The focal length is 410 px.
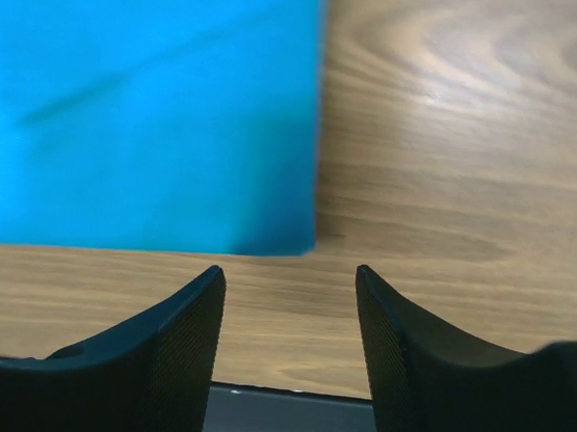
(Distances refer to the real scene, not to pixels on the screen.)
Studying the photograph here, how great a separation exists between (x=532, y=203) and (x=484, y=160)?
0.088 feet

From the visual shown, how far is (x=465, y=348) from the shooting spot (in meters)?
0.07

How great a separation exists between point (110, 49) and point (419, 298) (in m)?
0.15

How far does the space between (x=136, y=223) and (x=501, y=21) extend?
5.51 inches

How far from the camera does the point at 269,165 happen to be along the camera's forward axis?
0.14m

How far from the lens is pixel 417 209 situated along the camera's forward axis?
0.491 ft

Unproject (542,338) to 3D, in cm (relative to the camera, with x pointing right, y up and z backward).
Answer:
(11.8, -5.7, -18.3)

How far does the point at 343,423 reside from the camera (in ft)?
0.79

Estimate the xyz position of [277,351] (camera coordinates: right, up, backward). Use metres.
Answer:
(-0.006, -0.069, -0.206)

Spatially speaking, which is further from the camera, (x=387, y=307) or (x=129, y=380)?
(x=387, y=307)

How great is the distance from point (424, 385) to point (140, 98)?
0.384 feet

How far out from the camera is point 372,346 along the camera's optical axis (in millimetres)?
118

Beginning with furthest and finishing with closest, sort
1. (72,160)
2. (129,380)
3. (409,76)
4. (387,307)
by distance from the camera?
(72,160)
(409,76)
(387,307)
(129,380)

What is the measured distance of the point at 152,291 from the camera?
18.9 cm

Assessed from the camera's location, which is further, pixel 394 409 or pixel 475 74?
pixel 475 74

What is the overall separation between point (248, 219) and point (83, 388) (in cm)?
10.0

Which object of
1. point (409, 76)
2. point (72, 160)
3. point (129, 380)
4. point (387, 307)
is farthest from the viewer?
point (72, 160)

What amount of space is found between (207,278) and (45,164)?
75mm

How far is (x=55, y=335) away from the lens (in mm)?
217

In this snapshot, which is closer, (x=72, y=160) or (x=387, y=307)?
(x=387, y=307)

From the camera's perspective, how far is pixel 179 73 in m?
0.13

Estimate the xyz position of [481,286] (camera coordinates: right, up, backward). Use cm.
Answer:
(8.2, -3.0, -16.8)

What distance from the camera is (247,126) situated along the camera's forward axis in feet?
0.44
